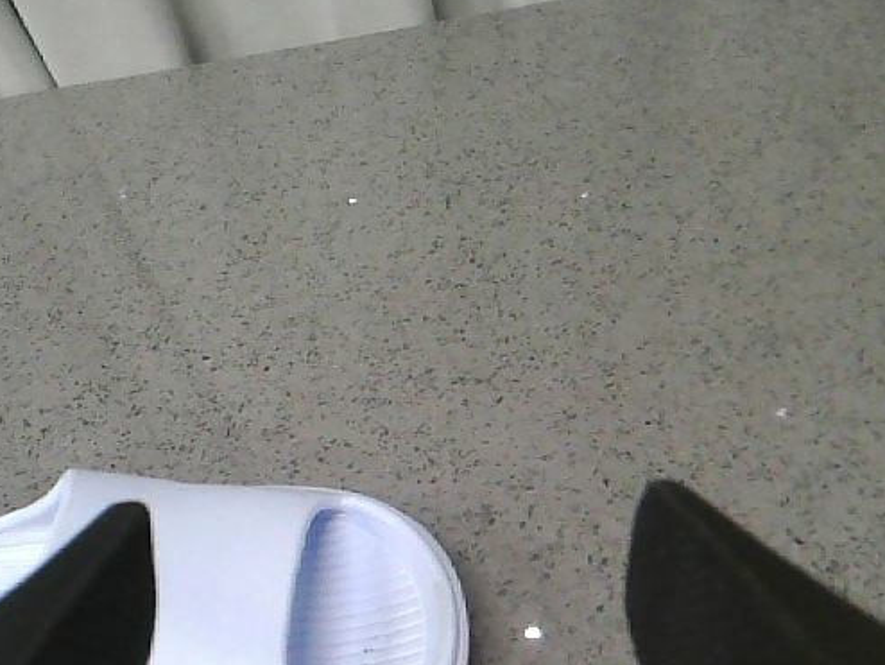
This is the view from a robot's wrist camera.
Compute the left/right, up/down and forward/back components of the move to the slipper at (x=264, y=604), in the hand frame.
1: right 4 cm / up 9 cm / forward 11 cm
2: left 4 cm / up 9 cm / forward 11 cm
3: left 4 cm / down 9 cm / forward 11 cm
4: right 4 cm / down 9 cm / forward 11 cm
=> 3
